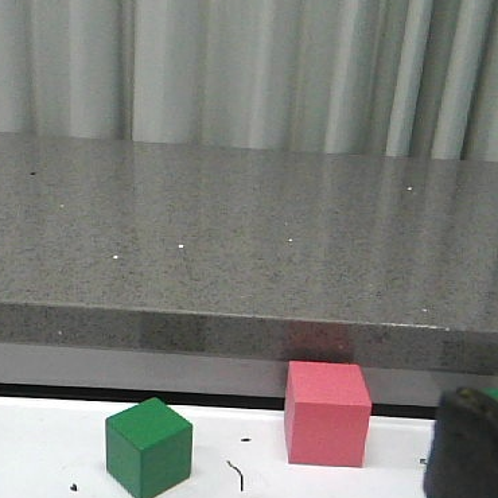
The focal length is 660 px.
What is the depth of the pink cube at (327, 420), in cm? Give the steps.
Actual size ≈ 8.4 cm
Endpoints: (324, 466), (331, 362)
Size in the image = √((331 - 324)² + (466 - 362)²) = 104 px
Depth = focal length · actual size / size in the image = 660 · 8.4 / 104 = 53.3 cm
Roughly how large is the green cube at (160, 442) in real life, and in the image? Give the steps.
Actual size ≈ 7.6 cm
Endpoints: (106, 469), (192, 427)
Size in the image = √((192 - 106)² + (469 - 427)²) = 96 px
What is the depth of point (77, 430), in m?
0.559
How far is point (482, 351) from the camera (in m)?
0.569
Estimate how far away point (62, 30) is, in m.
1.081
